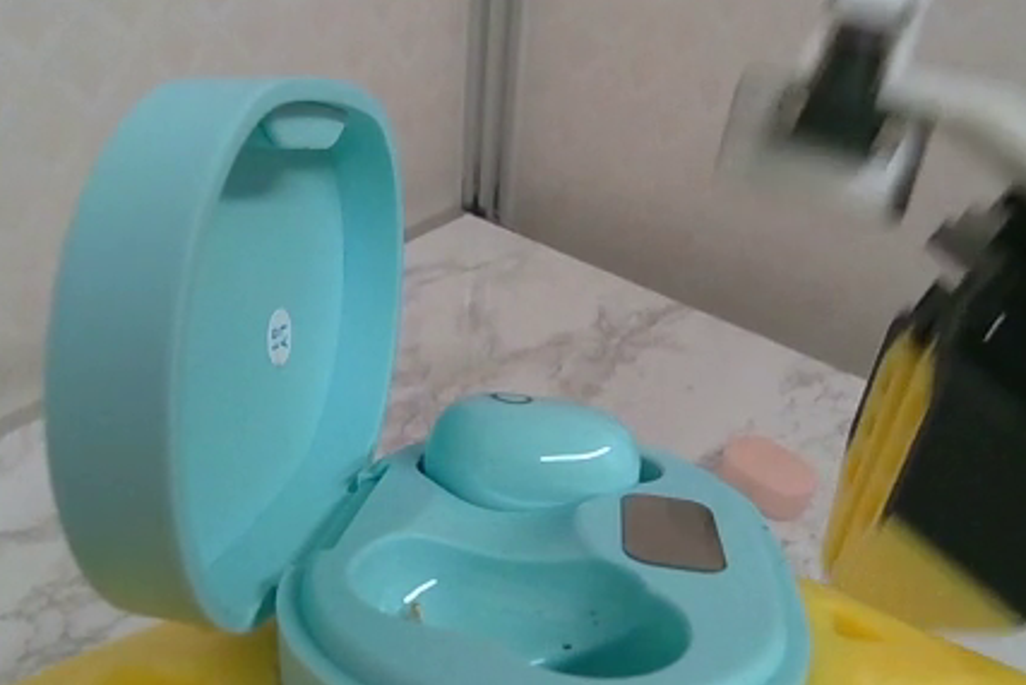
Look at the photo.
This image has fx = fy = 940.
Given the white sticker, is the seated teal earbud left or right of it in the image?
A) right B) left
A
Which direction in the image, down or up, should the seated teal earbud be moved toward the white sticker?
A) down B) up
B
